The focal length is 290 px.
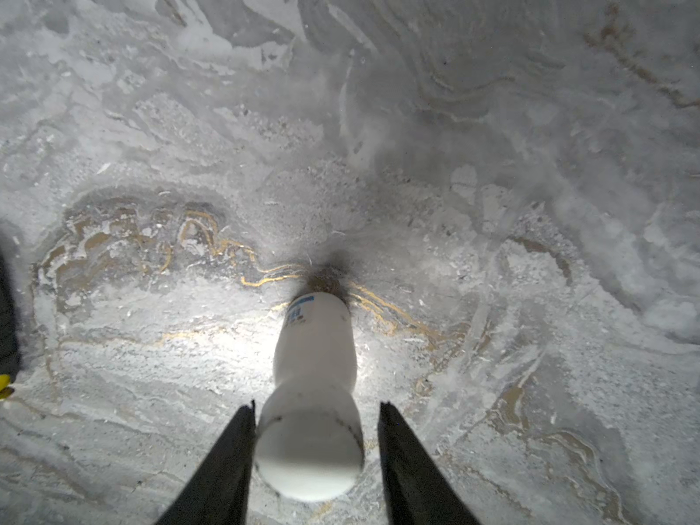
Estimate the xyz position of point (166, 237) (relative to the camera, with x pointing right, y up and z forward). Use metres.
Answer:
(-0.090, 0.011, 0.133)

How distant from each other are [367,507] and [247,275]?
0.159m

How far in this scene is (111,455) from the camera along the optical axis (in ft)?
0.553

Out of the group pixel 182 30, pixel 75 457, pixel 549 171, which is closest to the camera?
pixel 182 30

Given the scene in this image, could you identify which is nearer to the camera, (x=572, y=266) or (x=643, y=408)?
(x=572, y=266)

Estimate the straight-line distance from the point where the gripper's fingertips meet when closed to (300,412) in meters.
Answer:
0.018

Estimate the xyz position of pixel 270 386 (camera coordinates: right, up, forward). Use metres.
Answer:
(-0.045, -0.065, 0.161)

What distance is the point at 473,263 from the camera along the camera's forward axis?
0.488ft

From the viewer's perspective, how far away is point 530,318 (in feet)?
0.523

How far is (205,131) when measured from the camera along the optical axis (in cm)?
12.2

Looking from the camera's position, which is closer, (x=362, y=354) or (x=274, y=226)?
(x=274, y=226)

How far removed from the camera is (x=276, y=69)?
0.386ft

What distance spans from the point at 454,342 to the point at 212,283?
0.128 m

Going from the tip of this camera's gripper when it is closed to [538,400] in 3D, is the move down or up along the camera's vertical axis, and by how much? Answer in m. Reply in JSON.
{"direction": "down", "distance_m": 0.022}

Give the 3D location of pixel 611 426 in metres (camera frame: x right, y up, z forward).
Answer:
(0.143, -0.085, 0.183)

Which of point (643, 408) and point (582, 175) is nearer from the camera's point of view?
point (582, 175)

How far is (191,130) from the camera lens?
0.121m

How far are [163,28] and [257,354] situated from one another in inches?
5.73

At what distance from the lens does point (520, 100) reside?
0.129m

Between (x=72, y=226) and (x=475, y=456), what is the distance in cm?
24.7

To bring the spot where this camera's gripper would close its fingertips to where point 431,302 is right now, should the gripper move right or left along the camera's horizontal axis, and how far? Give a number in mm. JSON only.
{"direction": "right", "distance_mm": 51}

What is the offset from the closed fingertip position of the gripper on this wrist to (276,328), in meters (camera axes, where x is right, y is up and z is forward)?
(-0.028, 0.016, 0.057)

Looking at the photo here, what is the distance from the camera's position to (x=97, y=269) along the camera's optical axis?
13.5 cm

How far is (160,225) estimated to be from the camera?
0.132m

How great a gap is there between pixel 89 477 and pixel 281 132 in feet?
0.760

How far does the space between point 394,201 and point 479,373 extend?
3.92 inches

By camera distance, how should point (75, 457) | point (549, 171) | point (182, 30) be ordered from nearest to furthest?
point (182, 30) → point (549, 171) → point (75, 457)
